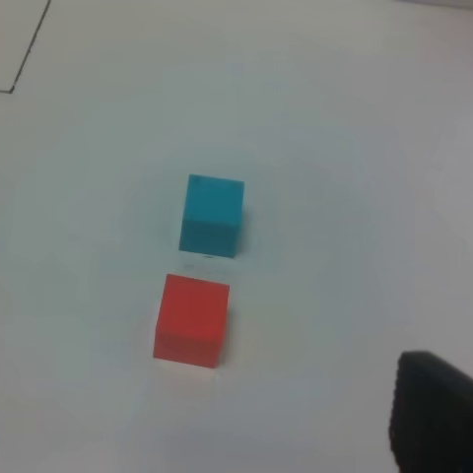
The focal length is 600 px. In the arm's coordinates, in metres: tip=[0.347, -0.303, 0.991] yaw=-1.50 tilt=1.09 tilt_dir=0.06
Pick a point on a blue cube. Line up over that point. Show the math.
Blue cube: pixel (212, 213)
Going straight down, the gripper lands: below the picture
Error right in the picture ≈ 0.044 m
Error up in the picture ≈ 0.220 m
Picture right, in the arm's axes = (cos(yaw), sin(yaw)) = (cos(-1.50), sin(-1.50)) = (0.071, -0.997)
Picture up, in the arm's axes = (-sin(yaw), cos(yaw)) = (0.997, 0.071)
Move = error right × picture right + error up × picture up = 0.044 × (0.071, -0.997) + 0.220 × (0.997, 0.071) = (0.222, -0.028) m
Goal = tip + move = (0.347, -0.303) + (0.222, -0.028) = (0.569, -0.331) m
Length of the move = √(0.222² + (-0.028)²) = 0.224 m
Lined up already (within 0.02 m)? 0.224 ≥ 0.02, so no
